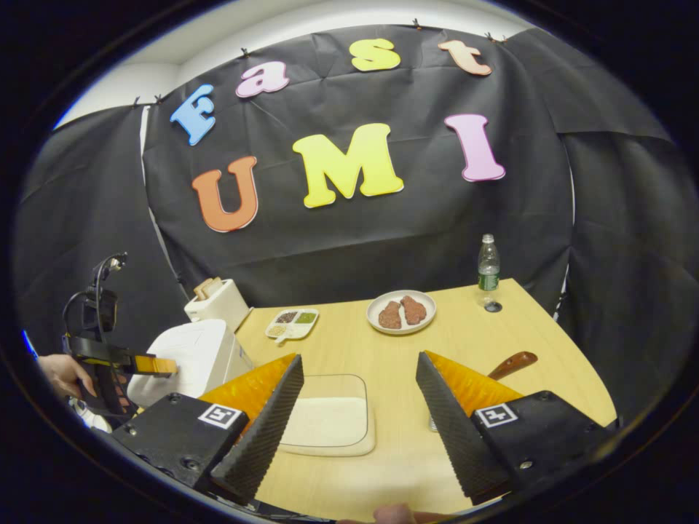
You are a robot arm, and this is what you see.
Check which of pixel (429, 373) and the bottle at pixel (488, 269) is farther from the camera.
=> The bottle at pixel (488, 269)
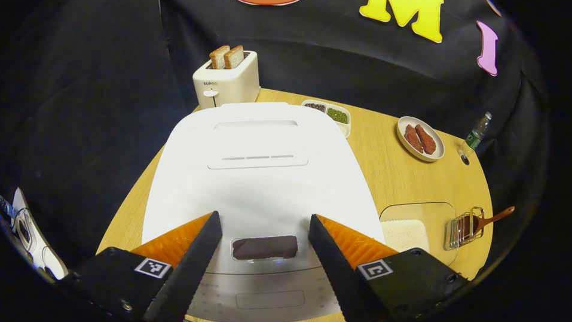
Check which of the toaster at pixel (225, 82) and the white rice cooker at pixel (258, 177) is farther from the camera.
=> The toaster
